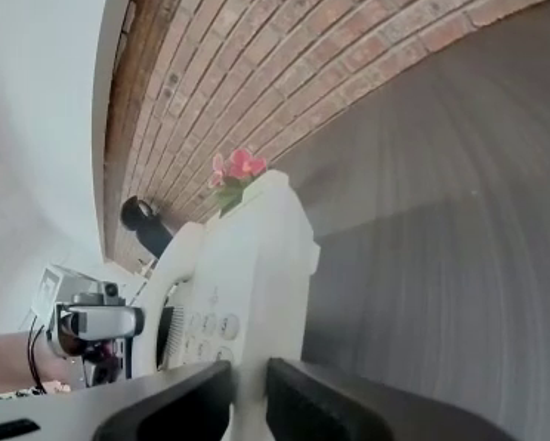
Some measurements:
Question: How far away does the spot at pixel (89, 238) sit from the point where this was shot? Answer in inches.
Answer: 95.0 inches

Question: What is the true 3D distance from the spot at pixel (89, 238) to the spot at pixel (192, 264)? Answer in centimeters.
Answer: 330.9 centimeters

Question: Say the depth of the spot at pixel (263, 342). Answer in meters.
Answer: 0.106 meters

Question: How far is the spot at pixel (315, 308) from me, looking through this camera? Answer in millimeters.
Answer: 211 millimeters

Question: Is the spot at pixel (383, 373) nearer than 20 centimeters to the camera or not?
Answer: yes

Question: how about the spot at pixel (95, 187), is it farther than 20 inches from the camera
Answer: yes

